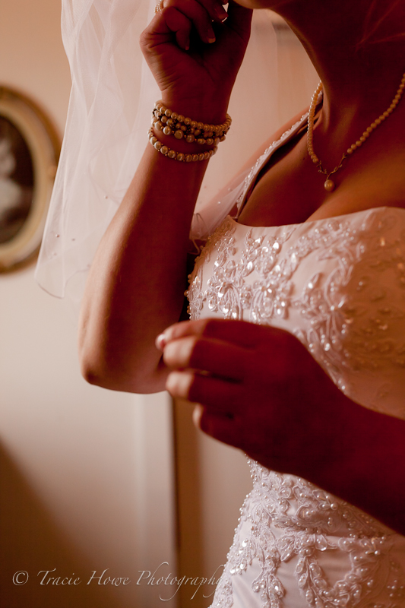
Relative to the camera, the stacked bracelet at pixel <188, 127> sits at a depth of 56.9 centimetres.
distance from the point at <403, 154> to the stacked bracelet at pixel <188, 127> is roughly 18.0 centimetres
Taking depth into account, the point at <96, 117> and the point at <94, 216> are 11.4 centimetres apart.
